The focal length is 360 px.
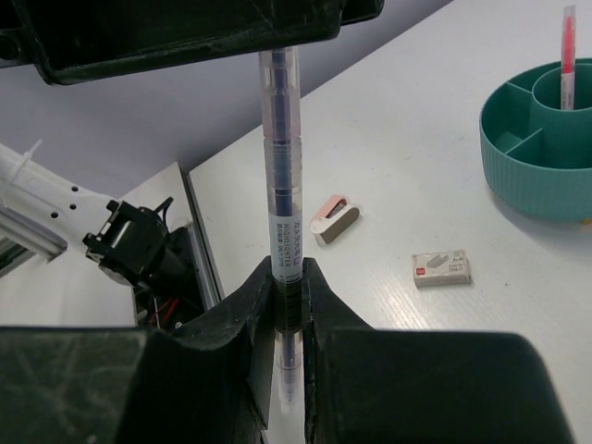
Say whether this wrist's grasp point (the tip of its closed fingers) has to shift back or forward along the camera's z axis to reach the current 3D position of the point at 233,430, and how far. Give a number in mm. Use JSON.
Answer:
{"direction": "back", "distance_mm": 77}

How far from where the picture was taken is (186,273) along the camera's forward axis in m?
0.508

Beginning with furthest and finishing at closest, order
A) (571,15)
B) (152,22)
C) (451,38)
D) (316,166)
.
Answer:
(451,38) > (316,166) > (571,15) > (152,22)

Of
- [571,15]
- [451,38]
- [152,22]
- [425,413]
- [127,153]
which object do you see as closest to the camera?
[425,413]

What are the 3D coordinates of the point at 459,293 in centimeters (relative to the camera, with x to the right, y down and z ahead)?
(15.6, 7.5, 36.4)

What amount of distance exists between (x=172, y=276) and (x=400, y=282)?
29.7cm

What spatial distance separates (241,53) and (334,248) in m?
0.390

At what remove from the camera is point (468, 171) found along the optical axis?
44.5 centimetres

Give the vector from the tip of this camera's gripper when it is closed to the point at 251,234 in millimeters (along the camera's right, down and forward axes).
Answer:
(-72, 3, 386)

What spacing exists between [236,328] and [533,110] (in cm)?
35.5

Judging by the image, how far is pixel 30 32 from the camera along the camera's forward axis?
93 mm

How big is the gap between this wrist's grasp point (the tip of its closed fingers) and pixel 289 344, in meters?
0.032

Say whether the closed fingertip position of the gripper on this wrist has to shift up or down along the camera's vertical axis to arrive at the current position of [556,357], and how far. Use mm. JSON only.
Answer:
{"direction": "down", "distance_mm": 96}

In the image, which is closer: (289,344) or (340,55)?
(289,344)

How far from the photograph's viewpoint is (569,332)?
306 millimetres

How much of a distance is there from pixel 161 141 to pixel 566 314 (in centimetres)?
67.3

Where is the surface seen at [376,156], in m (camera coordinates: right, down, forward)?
(0.105, -0.090, 0.523)

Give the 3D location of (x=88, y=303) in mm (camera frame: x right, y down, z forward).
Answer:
(-354, 139, 590)

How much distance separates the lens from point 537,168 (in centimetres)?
30.4

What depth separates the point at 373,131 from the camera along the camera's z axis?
0.559m

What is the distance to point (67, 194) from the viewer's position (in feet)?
1.292

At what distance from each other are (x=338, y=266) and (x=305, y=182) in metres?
0.164

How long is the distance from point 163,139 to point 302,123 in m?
0.270

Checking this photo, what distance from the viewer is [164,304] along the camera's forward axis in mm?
498

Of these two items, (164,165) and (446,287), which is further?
(164,165)

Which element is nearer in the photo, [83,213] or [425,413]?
[425,413]

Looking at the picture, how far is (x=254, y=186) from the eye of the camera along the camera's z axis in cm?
59.6
